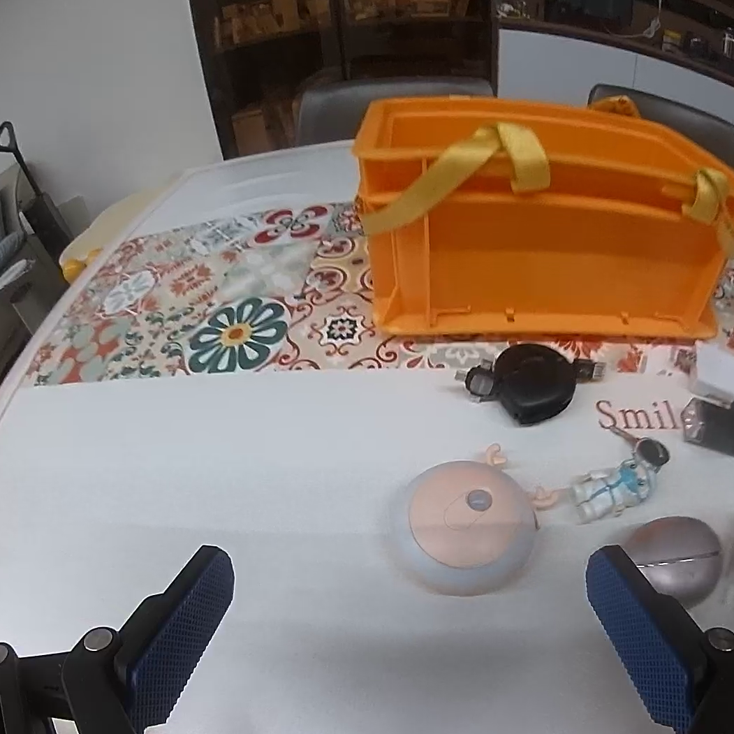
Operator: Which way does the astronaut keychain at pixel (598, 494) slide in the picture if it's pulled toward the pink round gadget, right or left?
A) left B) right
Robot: A
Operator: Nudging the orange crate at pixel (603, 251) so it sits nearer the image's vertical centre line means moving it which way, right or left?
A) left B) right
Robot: A
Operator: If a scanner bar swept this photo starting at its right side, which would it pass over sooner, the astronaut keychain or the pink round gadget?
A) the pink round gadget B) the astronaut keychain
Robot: B
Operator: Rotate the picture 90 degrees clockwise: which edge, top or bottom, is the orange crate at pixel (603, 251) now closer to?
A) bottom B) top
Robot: A
